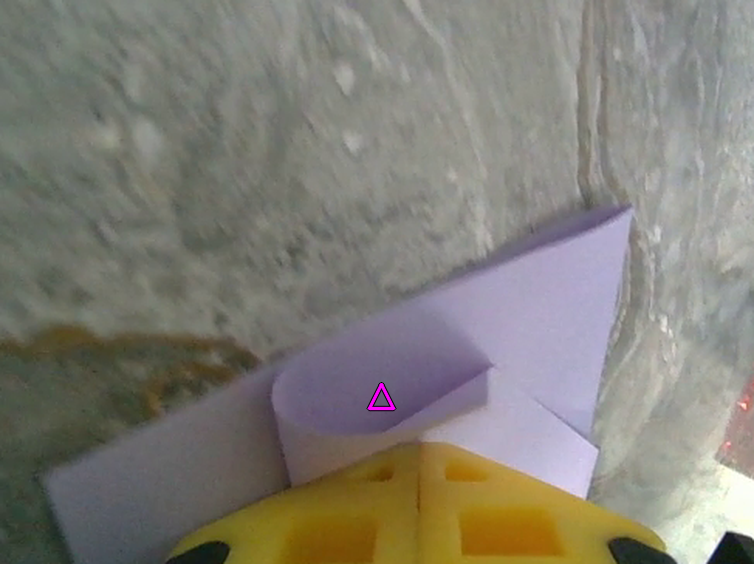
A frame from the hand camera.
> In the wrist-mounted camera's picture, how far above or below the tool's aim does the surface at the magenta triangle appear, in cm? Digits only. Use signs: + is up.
1.8
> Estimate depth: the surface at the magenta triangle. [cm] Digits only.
8.3
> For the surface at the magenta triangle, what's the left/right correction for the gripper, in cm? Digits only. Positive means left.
0.4
